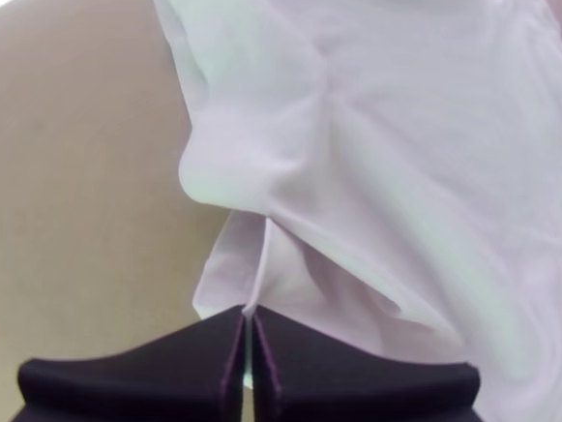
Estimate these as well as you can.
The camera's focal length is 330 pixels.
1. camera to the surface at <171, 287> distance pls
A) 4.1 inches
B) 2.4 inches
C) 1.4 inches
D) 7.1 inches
D
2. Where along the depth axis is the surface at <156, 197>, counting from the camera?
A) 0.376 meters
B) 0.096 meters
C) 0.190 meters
C
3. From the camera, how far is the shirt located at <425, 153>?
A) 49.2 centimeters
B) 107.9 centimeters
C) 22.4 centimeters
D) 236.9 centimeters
C
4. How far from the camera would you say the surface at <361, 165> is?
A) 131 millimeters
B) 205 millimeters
B
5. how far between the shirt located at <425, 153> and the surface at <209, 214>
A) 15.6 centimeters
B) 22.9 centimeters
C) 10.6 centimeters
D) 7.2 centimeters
A
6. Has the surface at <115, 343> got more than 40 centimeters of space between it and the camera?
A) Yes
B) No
B
